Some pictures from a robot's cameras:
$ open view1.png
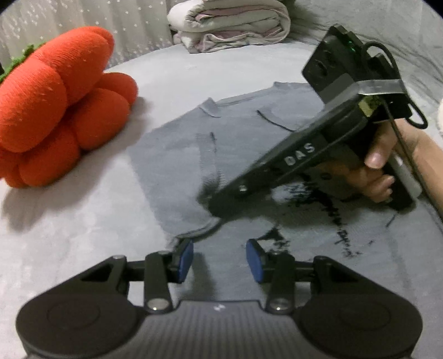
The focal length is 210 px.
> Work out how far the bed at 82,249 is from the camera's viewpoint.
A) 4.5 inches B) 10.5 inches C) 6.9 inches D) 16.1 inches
C
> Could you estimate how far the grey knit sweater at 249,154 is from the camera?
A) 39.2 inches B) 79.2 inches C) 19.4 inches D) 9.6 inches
D
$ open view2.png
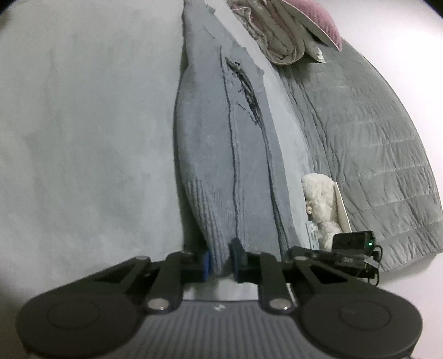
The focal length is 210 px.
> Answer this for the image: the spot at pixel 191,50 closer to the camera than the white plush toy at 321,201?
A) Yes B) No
A
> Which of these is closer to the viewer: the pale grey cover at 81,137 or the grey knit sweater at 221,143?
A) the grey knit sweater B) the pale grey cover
B
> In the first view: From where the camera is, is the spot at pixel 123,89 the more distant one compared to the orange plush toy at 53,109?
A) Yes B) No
A
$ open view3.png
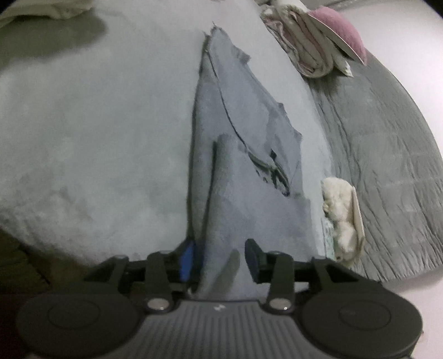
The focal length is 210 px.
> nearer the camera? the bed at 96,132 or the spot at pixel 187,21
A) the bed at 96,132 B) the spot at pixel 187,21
A
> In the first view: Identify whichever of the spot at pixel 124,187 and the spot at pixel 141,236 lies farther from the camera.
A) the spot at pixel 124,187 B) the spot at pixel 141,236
A
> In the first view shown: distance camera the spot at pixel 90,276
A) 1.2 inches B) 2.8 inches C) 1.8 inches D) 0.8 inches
B
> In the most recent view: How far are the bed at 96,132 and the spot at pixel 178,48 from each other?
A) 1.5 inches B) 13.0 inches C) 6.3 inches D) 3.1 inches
C
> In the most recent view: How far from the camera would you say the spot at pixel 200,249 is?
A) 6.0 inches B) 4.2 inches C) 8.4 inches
A
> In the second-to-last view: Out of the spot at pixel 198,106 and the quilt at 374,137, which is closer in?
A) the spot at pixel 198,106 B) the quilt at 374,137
A
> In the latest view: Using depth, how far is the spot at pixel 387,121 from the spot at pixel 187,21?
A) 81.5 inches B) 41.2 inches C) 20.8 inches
B
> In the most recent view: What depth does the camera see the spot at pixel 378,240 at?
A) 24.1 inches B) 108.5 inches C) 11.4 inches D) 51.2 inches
A
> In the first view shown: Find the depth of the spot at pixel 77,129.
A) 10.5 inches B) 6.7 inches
A
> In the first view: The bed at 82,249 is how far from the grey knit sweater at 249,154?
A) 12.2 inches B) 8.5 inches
B
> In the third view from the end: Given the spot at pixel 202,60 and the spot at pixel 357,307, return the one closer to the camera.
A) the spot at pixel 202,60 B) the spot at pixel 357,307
B
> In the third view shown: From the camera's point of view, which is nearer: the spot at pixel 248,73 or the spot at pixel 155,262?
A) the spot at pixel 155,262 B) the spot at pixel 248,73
A
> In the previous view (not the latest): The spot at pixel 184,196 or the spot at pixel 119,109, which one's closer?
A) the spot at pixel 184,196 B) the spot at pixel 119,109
B
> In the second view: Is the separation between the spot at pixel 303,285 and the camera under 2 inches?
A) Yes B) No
B
